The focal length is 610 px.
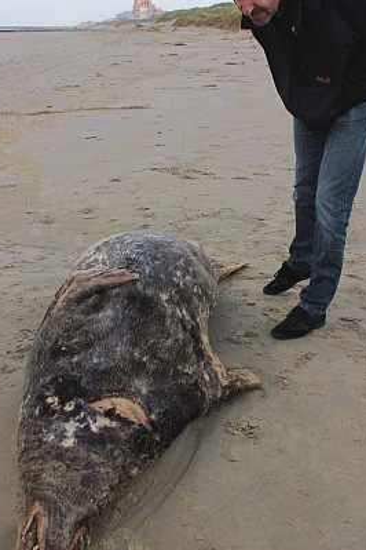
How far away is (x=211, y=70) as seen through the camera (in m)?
13.0

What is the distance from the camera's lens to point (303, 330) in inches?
139

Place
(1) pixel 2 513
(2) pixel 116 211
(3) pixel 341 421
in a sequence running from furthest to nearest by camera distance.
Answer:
(2) pixel 116 211
(3) pixel 341 421
(1) pixel 2 513

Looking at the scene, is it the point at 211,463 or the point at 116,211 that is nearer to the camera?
the point at 211,463

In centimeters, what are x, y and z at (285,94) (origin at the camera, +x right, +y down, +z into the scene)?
(55, -96, 336)

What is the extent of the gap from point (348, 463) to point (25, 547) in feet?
4.48

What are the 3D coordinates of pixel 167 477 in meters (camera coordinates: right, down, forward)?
(-0.07, 0.86, 2.56)

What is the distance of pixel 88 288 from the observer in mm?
2831

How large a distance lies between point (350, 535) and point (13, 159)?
5.96 m

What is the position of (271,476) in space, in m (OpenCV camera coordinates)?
(0.38, 0.85, 2.53)

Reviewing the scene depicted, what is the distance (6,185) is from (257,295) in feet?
10.9

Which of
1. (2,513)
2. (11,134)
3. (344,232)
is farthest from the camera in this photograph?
(11,134)

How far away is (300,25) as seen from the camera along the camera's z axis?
9.83 feet

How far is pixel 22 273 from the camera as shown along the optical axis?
172 inches

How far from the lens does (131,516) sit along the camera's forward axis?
94.2 inches

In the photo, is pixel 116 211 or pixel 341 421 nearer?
pixel 341 421

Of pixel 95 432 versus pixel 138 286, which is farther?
pixel 138 286

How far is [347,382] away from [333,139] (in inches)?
50.7

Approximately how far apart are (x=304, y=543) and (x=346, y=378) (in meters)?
1.10

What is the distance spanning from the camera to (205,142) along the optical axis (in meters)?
7.57

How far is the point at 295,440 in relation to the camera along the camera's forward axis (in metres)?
2.72

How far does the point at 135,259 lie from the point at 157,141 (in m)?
4.80

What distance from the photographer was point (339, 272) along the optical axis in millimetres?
3598
